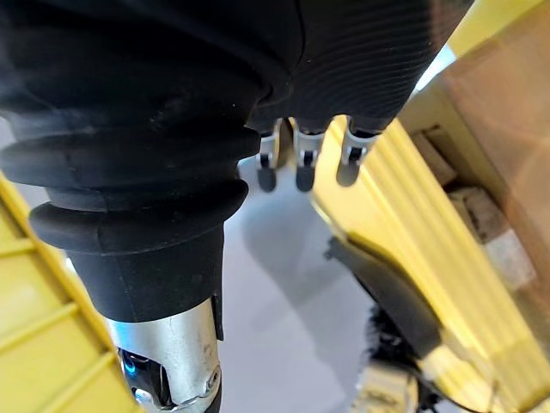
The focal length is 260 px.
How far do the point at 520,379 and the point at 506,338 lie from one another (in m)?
0.052

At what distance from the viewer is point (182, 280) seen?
8.2 centimetres

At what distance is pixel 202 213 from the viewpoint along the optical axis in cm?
7.0

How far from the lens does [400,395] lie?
27.7cm

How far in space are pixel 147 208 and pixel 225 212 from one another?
2.1 cm

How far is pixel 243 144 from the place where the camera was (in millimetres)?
71

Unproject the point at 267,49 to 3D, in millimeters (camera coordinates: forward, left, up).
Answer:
(60, 0, 39)

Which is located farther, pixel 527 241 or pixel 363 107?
pixel 527 241

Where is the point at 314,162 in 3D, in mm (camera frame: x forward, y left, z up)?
(171, -30, 36)

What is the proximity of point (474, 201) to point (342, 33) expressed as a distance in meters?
0.479

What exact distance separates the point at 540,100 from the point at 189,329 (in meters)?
0.618

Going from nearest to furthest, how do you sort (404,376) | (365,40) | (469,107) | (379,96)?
1. (365,40)
2. (379,96)
3. (404,376)
4. (469,107)

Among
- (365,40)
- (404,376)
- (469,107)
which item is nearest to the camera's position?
(365,40)

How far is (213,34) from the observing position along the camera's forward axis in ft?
0.166

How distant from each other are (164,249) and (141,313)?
2.6 cm

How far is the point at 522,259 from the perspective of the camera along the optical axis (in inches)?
17.00

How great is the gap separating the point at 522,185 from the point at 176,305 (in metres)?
0.566

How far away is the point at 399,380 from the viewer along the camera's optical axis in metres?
0.283

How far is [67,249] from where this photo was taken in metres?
0.064

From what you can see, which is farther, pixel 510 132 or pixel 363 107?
pixel 510 132

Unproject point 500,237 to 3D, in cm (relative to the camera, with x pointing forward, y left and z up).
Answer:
(42.8, -38.6, -3.4)

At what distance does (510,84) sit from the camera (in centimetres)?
41.0

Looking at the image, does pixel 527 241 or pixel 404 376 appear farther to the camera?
pixel 527 241
